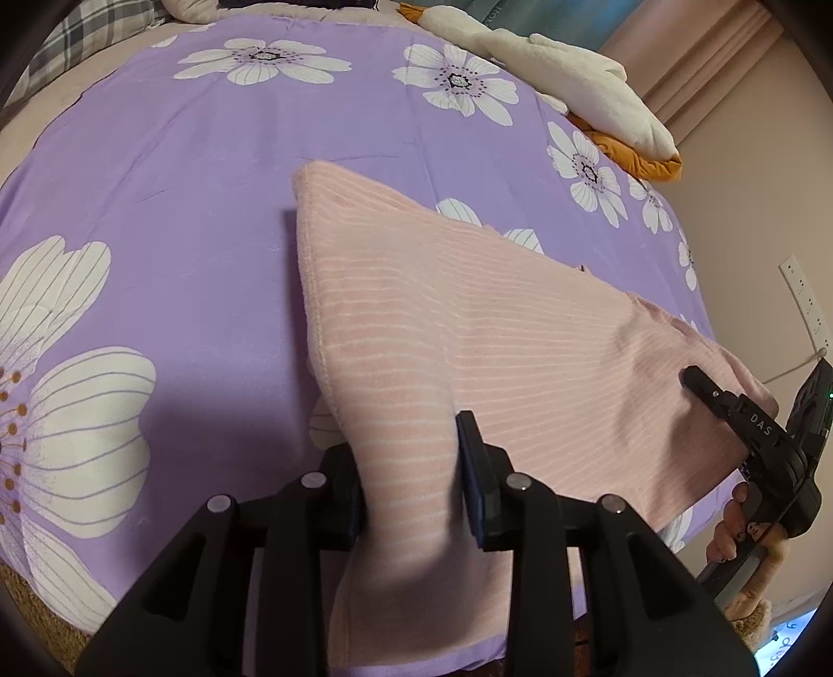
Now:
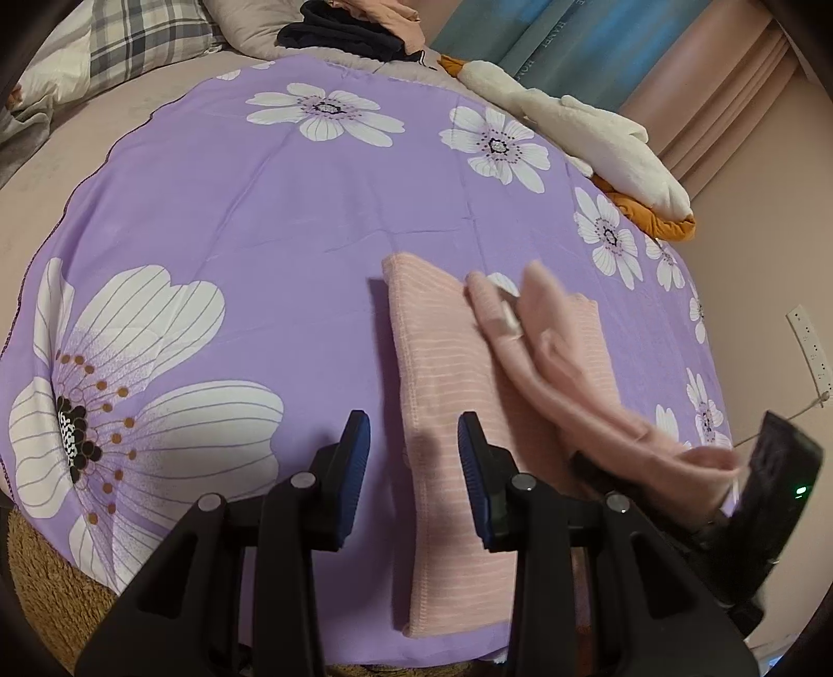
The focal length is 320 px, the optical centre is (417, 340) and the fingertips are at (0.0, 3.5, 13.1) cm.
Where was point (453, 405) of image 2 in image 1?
[379, 343]
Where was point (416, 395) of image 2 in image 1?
[322, 330]
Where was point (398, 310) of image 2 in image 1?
[303, 227]
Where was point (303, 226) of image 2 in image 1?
[209, 165]
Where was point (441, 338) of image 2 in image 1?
[362, 257]
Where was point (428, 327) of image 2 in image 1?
[345, 246]
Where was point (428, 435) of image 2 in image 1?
[343, 387]
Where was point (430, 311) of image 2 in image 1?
[351, 228]
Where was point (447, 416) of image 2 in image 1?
[372, 360]
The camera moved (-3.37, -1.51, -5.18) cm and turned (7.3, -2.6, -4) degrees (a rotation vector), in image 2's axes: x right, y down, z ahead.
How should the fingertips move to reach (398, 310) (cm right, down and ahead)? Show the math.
In image 1: (303, 227)
Lens distortion: too large to triangulate
Depth by eye ≈ 18.5 cm
Right of the camera = (x - centre x) × depth / focal length = (398 - 417) × 18.5 / 320 = -1.1 cm
Down from the camera = (y - centre y) × depth / focal length = (310 - 340) × 18.5 / 320 = -1.7 cm
From the fingertips = (right, down, depth) - fingertips = (-1.1, -1.7, 18.5) - (0.0, 3.5, 13.1) = (-1.1, -5.2, 5.4) cm
Between the fingers? no
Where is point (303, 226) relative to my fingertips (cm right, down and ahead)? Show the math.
In image 1: (209, 165)
Lens distortion: too large to triangulate
Depth by eye ≈ 22.4 cm
Right of the camera ≈ -8.8 cm
Down from the camera ≈ -8.8 cm
From the fingertips = (right, down, depth) - fingertips = (-8.8, -8.8, 22.4) - (0.0, 3.5, 13.1) = (-8.8, -12.3, 9.3) cm
Between the fingers? no
